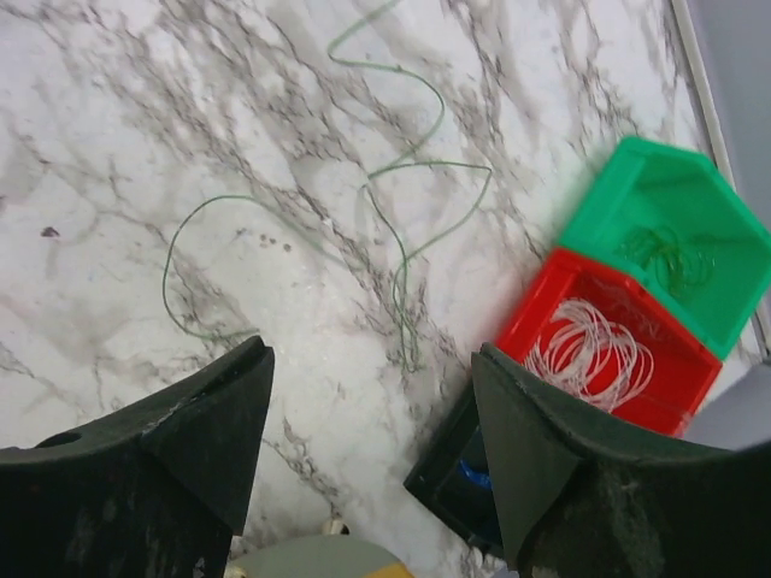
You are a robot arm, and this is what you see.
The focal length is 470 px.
lateral offset of the green bin @ <659, 217> from the gripper fingers?
a) 28.0 cm to the right b) 28.0 cm to the left
a) 28.0 cm to the right
How far ahead of your fingertips is the green bin @ <659, 217>, counting only the way the gripper faces?
a) 28.0 cm b) 116.9 cm c) 13.7 cm d) 57.2 cm
a) 28.0 cm
